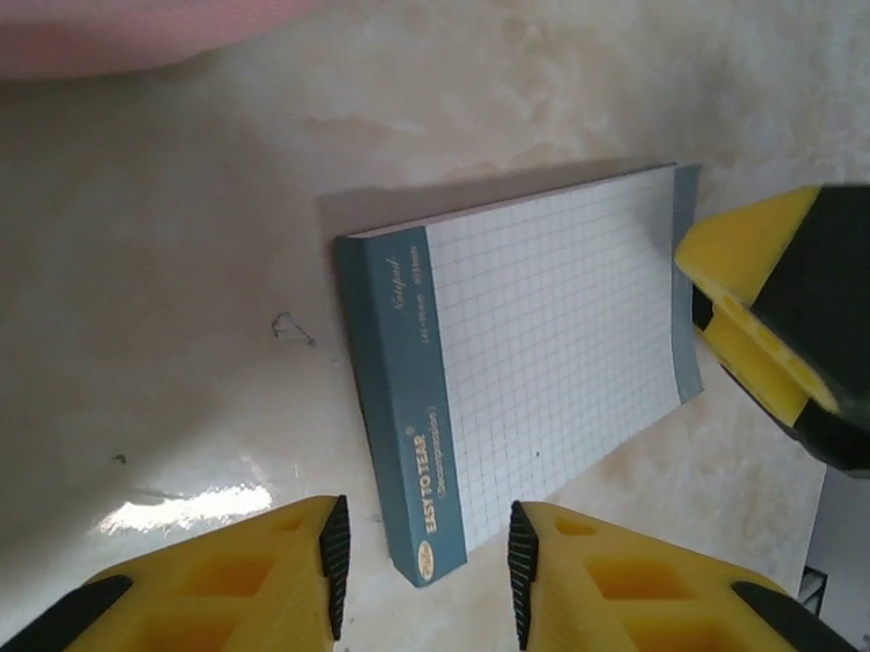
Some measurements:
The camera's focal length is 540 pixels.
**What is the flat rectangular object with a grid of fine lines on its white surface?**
It is a notepad of squared paper.

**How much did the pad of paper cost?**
The photo can't show that.

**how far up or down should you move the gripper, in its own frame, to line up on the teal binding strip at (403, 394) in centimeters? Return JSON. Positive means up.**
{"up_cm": 0.4}

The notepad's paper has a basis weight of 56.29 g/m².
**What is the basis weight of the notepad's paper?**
56.29 g/m²

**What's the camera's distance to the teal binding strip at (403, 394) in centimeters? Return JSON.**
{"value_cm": 12.4}

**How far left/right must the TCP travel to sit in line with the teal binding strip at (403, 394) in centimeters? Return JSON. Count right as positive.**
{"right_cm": -0.6}

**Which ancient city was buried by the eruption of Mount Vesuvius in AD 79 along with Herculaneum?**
Pompeii was buried along with Herculaneum.

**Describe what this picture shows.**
A grid-paper notepad with dark teal edges lies on a glossy, marbled beige surface, with yellow and black gripper fingers at the bottom, another yellow and black object at the right, and something pink in the top left corner.

